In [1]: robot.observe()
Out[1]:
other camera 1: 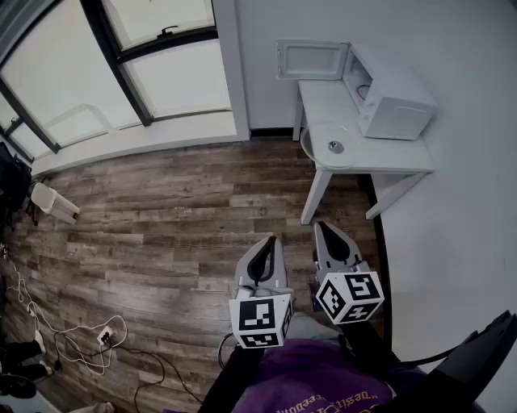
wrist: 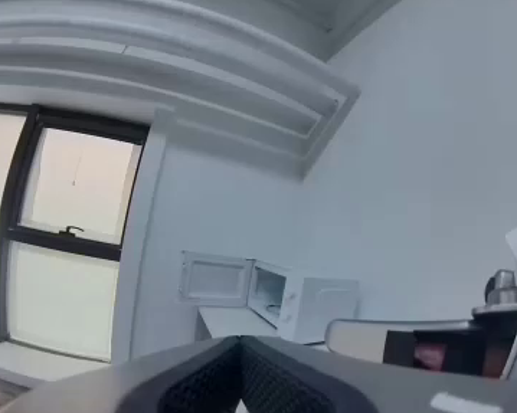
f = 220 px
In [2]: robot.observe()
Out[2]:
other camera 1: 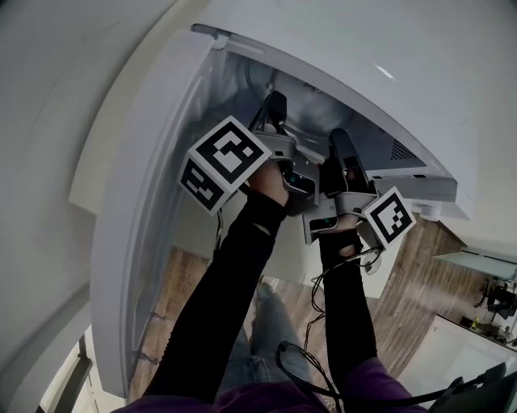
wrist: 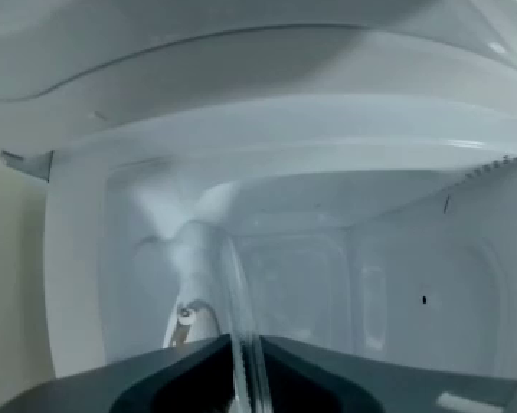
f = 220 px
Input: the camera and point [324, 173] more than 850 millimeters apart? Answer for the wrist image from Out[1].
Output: Yes.
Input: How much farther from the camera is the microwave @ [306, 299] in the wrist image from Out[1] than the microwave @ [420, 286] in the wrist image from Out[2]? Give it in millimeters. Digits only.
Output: 473
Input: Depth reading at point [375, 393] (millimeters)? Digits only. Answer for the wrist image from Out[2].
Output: 42
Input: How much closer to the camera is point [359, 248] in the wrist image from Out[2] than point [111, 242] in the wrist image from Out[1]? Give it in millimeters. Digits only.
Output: 912
